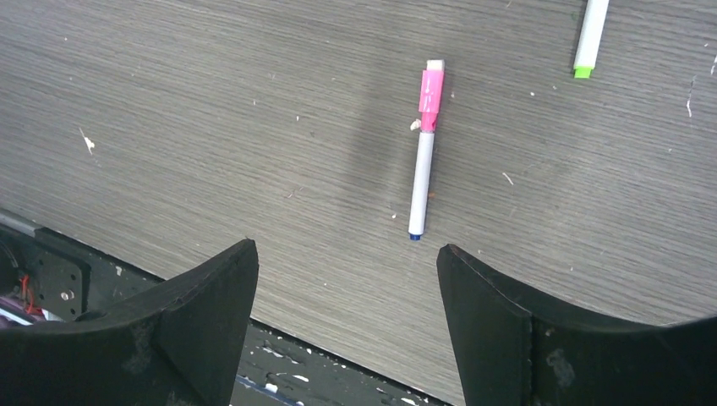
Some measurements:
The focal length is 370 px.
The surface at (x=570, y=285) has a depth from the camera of nine inches.
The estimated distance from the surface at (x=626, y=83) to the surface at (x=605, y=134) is one inch.
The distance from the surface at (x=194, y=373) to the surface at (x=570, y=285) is nine inches.
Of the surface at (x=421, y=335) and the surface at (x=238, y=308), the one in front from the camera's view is the surface at (x=238, y=308).
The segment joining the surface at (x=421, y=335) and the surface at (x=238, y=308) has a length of seven inches.
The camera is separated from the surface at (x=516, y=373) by three inches.
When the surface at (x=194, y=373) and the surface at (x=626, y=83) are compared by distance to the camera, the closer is the surface at (x=194, y=373).
